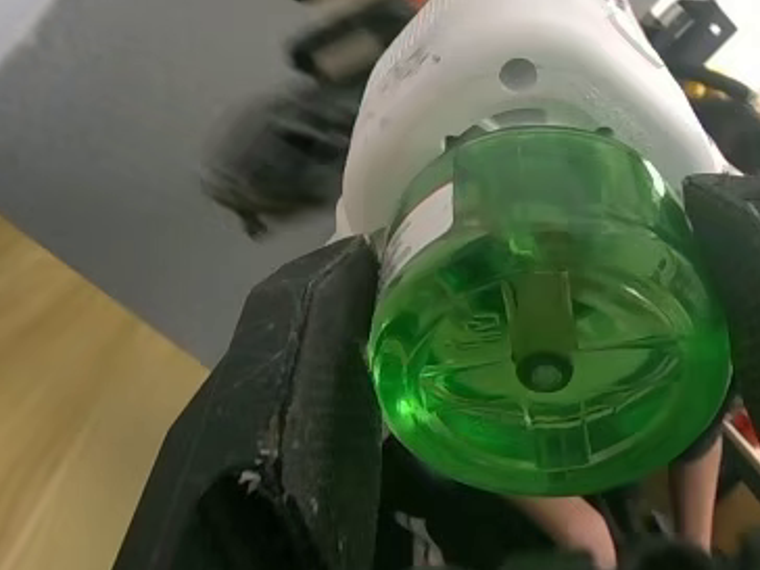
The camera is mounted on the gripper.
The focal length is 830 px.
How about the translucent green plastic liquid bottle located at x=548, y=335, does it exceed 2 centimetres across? yes
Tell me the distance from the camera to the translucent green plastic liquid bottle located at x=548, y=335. around 9.4 centimetres
